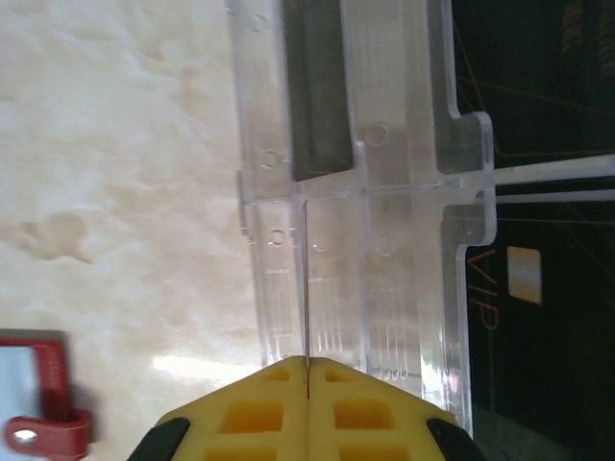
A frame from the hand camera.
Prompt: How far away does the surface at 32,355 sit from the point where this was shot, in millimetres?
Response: 203 mm

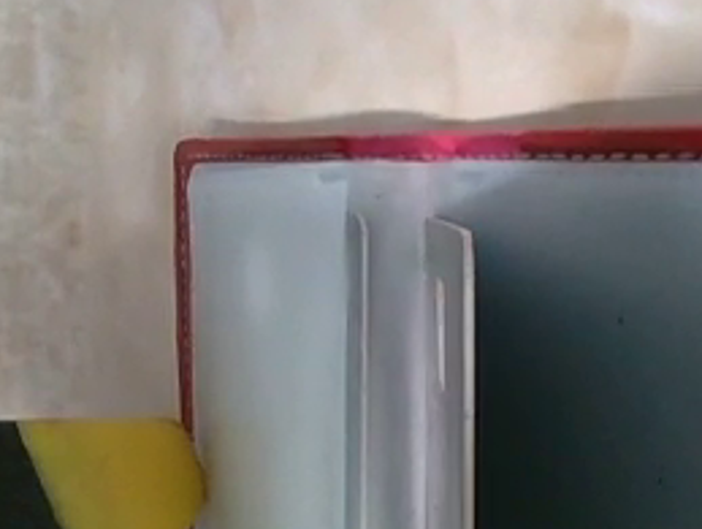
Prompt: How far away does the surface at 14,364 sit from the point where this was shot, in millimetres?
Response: 351 mm

